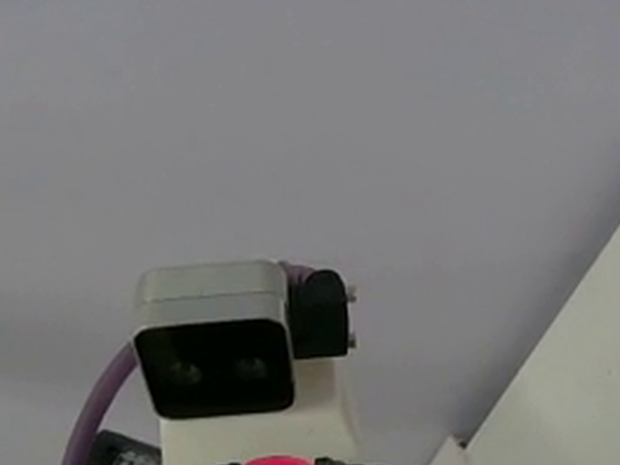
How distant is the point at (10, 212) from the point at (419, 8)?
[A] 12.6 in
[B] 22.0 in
[A]
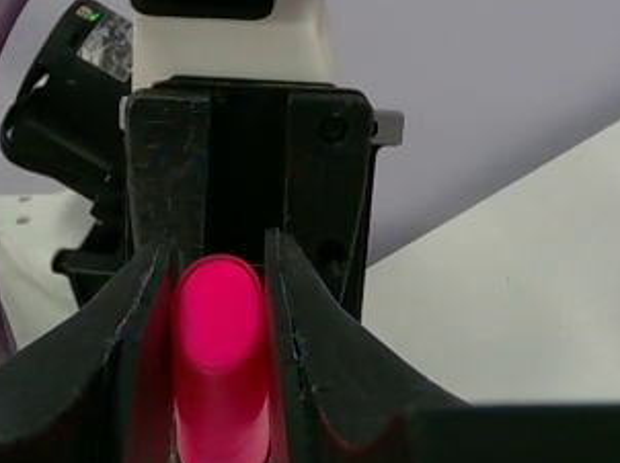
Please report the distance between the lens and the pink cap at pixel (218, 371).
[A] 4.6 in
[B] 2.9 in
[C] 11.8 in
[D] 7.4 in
[A]
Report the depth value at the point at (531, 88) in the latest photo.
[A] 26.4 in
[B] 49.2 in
[A]
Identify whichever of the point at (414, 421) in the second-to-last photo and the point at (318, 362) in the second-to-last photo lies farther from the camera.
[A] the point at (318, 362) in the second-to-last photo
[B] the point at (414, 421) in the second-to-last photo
[B]
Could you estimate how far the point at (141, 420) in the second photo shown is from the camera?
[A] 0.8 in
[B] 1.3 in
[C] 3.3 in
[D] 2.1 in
[C]
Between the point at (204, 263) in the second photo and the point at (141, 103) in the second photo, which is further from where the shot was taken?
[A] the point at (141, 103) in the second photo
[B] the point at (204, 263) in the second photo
[A]
